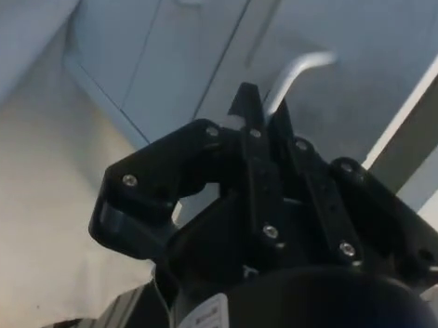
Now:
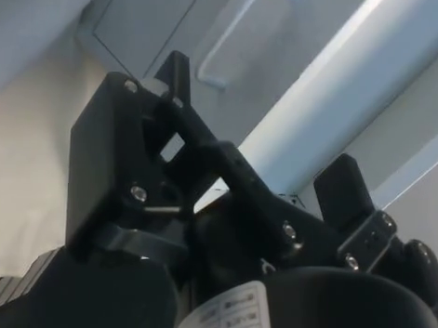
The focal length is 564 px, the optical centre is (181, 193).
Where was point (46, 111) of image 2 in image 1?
[60, 148]
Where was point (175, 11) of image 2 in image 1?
[140, 23]
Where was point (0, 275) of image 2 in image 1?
[74, 317]
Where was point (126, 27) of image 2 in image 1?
[102, 49]
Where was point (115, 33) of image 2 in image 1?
[94, 58]
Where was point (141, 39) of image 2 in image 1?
[116, 60]
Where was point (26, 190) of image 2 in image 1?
[72, 230]
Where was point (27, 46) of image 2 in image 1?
out of view
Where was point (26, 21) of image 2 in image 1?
out of view
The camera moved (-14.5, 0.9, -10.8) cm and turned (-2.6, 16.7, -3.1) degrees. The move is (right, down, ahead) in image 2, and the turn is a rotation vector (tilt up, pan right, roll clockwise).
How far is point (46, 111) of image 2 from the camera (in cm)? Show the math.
In image 1: (60, 148)
Lens distortion: small
Without the rotation = (60, 148) rotated by (2.6, -16.7, 3.1) degrees = (-126, 103)
Parallax in x = -126 - 46 = -172 px
Pixels from centre = -126 - 181 = -307 px
Depth = (focal length × move right - pixels from centre × move ahead) / parallax = (564 × (-14.5) - (-307) × (-10.8)) / (-172) = (-8178 - 3315.6) / (-172) = -11493.6 / (-172) = 66.8 cm
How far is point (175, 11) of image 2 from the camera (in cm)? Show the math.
In image 1: (140, 23)
Lens distortion: small
Without the rotation = (140, 23) rotated by (2.6, -16.7, 3.1) degrees = (-25, -24)
Parallax in x = -25 - 175 = -200 px
Pixels from centre = -25 - 181 = -206 px
Depth = (focal length × move right - pixels from centre × move ahead) / parallax = (564 × (-14.5) - (-206) × (-10.8)) / (-200) = (-8178 - 2224.8) / (-200) = -10402.8 / (-200) = 52.0 cm
